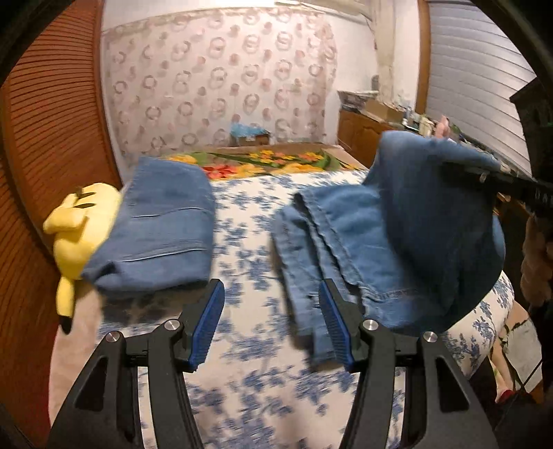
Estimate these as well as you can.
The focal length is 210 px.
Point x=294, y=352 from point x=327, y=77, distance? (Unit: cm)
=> Roughly 229.8 cm.
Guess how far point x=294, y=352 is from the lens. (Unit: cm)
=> Somewhere near 17.7 cm.
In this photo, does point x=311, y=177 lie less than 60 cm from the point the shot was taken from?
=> Yes.
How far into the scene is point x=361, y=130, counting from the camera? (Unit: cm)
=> Point x=361, y=130 sits about 172.6 cm away.
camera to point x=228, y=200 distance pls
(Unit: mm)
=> Around 360 mm.
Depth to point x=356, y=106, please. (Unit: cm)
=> Somewhere near 173.2 cm.
